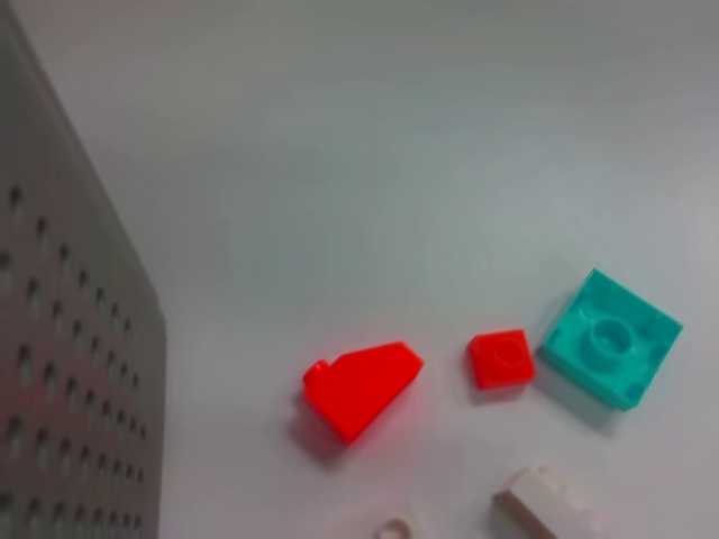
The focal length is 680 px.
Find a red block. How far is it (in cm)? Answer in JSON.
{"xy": [348, 392], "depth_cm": 19.8}
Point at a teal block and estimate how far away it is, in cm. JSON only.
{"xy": [610, 341], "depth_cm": 21.7}
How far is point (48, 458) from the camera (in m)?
0.11
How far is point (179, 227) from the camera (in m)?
0.23
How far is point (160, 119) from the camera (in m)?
0.24
